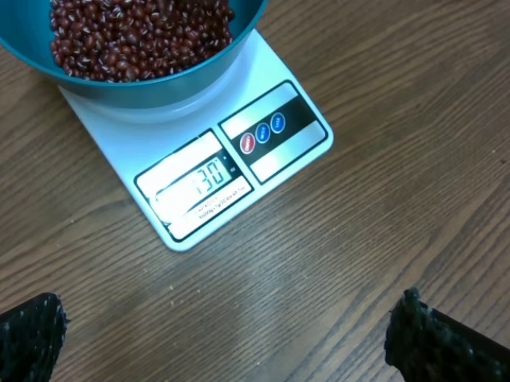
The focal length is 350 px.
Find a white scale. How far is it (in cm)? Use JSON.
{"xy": [204, 152], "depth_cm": 25.0}
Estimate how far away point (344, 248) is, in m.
0.26
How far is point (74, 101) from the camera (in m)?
0.24
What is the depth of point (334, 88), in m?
0.29
